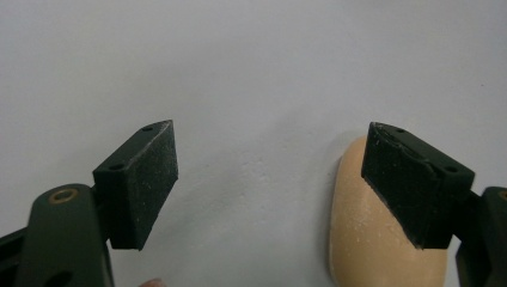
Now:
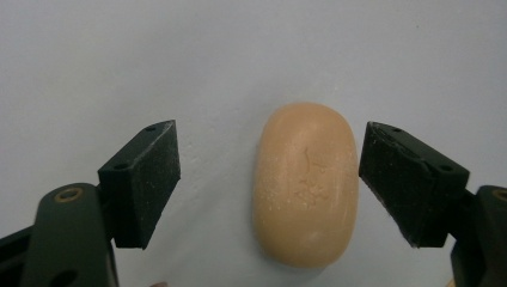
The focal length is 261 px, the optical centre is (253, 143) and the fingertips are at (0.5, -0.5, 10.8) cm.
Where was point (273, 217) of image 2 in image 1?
[361, 250]
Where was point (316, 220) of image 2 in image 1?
[413, 261]
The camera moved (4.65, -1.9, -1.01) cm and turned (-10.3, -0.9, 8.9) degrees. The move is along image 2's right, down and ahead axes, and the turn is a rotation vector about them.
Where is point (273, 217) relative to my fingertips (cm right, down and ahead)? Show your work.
In image 1: (361, 250)
Lens distortion: small
With the camera's turn undone = (361, 250) rotated by (10.3, 0.9, -8.9) degrees = (372, 182)
Parallax in x = 372 - 273 = 99 px
Pixels from centre = 372 - 253 = 119 px
Depth = (focal length × move right - pixels from centre × move ahead) / parallax = (261 × 4.65 - 119 × (-1.01)) / 99 = (1213.65 - (-120.19)) / 99 = 1333.84 / 99 = 13.5 cm
Right of the camera = (x - centre x) × depth / focal length = (273 - 253) × 13.5 / 261 = 1.0 cm
Down from the camera = (y - centre y) × depth / focal length = (217 - 143) × 13.5 / 261 = 3.8 cm
Offset = (right, down, depth) - fingertips = (1.0, 3.8, 13.5) - (0.5, -0.5, 10.8) = (0.5, 4.3, 2.7) cm
If I closed now, would that point be between the fingertips? no
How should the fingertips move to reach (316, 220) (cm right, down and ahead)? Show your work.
In image 1: (413, 261)
Lens distortion: small
With the camera's turn undone = (413, 261) rotated by (10.3, 0.9, -8.9) degrees = (422, 185)
Parallax in x = 422 - 316 = 106 px
Pixels from centre = 422 - 253 = 169 px
Depth = (focal length × move right - pixels from centre × move ahead) / parallax = (261 × 4.65 - 169 × (-1.01)) / 106 = (1213.65 - (-170.69)) / 106 = 1384.34 / 106 = 13.1 cm
Right of the camera = (x - centre x) × depth / focal length = (316 - 253) × 13.1 / 261 = 3.2 cm
Down from the camera = (y - centre y) × depth / focal length = (220 - 143) × 13.1 / 261 = 3.9 cm
Offset = (right, down, depth) - fingertips = (3.2, 3.9, 13.1) - (0.5, -0.5, 10.8) = (2.7, 4.4, 2.3) cm
If I closed now, would that point be between the fingertips? no
